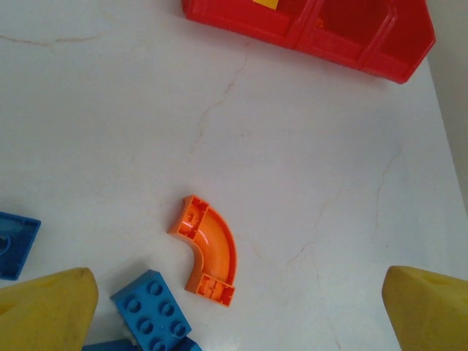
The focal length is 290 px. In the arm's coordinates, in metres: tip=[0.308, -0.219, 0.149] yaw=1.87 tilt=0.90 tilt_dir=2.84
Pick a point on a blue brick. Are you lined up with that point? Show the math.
Blue brick: pixel (18, 230)
Going straight down, the gripper lands at: (128, 266)
Gap right in the image ~ -0.065 m
Gap up in the image ~ 0.021 m
Image right, in the arm's axes = (cos(yaw), sin(yaw)) = (cos(1.87), sin(1.87)) = (-0.295, 0.956)
Image up, in the arm's axes = (-sin(yaw), cos(yaw)) = (-0.956, -0.295)
Move = gap right * image right + gap up * image up = -0.065 * (-0.295, 0.956) + 0.021 * (-0.956, -0.295) = (-0.001, -0.068) m
Goal = tip + move = (0.308, -0.219) + (-0.001, -0.068) = (0.307, -0.287) m
Distance to move = sqrt((-0.001)**2 + (-0.068)**2) = 0.068 m
Lined up (within 0.02 m)? 0.068 >= 0.02, so no
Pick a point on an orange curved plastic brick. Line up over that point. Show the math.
Orange curved plastic brick: pixel (200, 227)
Going straight down, the gripper lands at: (128, 266)
Gap right in the image ~ 0.048 m
Gap up in the image ~ 0.028 m
Image right, in the arm's axes = (cos(yaw), sin(yaw)) = (cos(1.87), sin(1.87)) = (-0.295, 0.956)
Image up, in the arm's axes = (-sin(yaw), cos(yaw)) = (-0.956, -0.295)
Move = gap right * image right + gap up * image up = 0.048 * (-0.295, 0.956) + 0.028 * (-0.956, -0.295) = (-0.041, 0.038) m
Goal = tip + move = (0.308, -0.219) + (-0.041, 0.038) = (0.267, -0.181) m
Distance to move = sqrt((-0.041)**2 + 0.038**2) = 0.056 m
Lined up to begin with (within 0.02 m)? 0.056 >= 0.02, so no
